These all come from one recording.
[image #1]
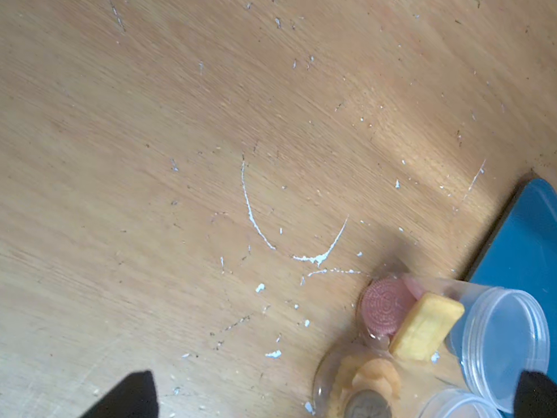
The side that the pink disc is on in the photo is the right.
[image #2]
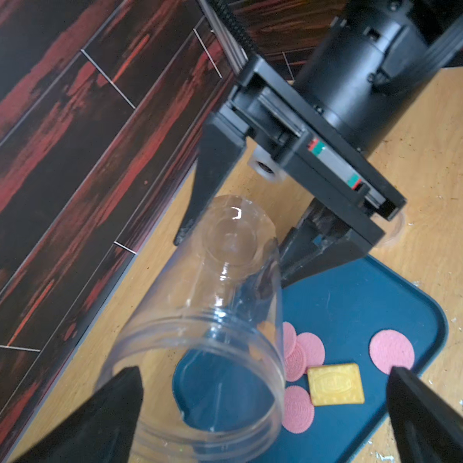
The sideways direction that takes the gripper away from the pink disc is left.
